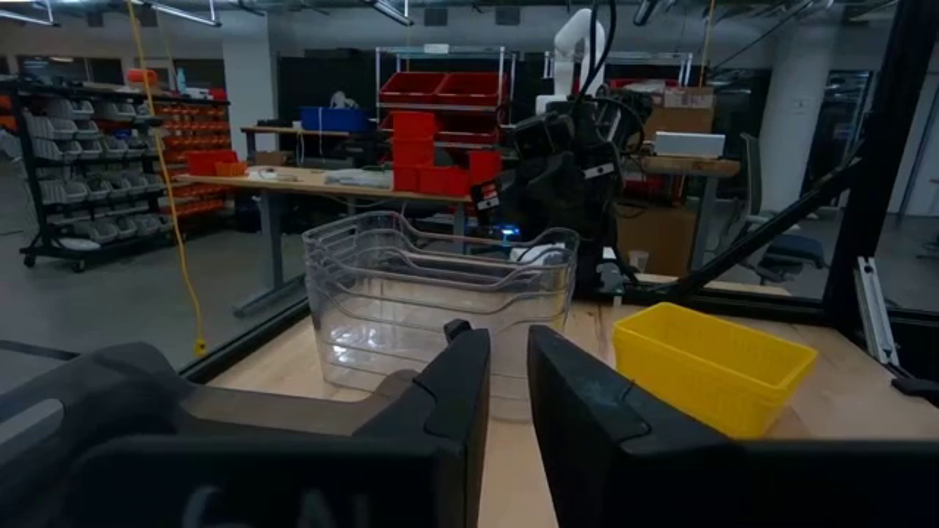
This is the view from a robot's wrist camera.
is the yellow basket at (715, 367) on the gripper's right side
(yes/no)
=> Yes
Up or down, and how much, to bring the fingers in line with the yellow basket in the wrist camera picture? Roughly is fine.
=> Down by 16cm
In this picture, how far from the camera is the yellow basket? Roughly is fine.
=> Approx. 40cm
